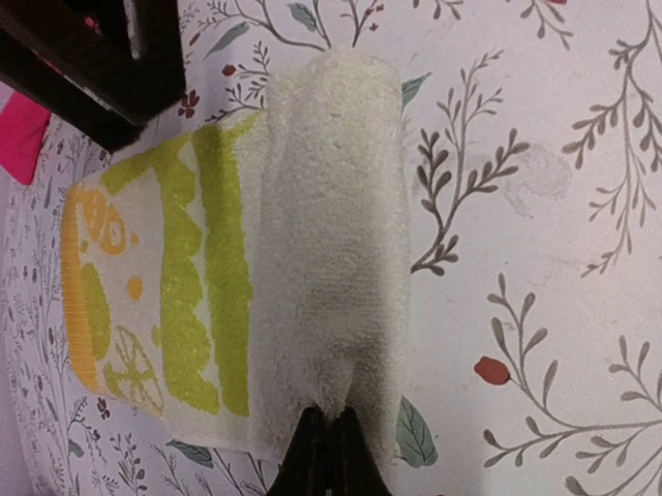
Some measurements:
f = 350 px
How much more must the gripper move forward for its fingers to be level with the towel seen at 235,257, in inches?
~1.9 inches
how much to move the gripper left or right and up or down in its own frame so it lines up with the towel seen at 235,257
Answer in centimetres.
3.5 centimetres to the left, then 2.8 centimetres up
